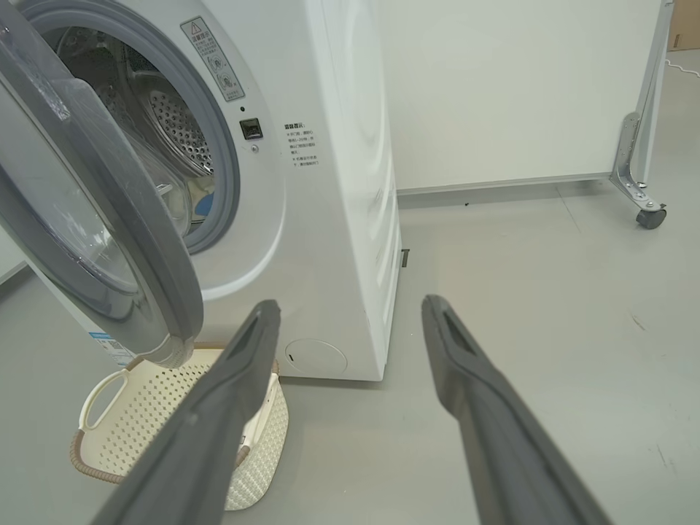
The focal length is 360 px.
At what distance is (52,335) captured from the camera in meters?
0.993

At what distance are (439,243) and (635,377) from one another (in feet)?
1.729

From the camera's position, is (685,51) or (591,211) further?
(685,51)

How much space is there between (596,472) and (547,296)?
1.185 ft

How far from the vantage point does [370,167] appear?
556 mm

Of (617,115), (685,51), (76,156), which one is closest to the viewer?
(76,156)

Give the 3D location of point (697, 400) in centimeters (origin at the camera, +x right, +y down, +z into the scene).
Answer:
(53.1, 21.2, 52.9)

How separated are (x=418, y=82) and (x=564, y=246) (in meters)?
0.553

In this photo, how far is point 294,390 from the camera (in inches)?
26.93

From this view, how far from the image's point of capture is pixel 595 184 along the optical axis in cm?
109.2

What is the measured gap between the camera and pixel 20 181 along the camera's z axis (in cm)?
49.3

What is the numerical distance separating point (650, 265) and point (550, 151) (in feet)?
1.268

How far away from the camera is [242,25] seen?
32.7 cm

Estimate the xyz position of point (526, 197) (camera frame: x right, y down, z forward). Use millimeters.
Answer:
(544, -200, 1103)

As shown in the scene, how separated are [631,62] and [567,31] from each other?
17.9 cm

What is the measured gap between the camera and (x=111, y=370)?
826 mm

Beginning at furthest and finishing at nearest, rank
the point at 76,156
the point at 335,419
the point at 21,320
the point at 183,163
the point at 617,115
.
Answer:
1. the point at 21,320
2. the point at 617,115
3. the point at 183,163
4. the point at 335,419
5. the point at 76,156

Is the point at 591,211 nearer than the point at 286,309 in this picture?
No

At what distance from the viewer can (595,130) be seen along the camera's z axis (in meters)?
0.935

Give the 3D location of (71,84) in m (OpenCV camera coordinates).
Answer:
(-0.175, -0.112, 0.221)

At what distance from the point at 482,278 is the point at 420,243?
22.0cm

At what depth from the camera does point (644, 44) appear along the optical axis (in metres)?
0.809

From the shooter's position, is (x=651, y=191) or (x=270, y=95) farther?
(x=651, y=191)
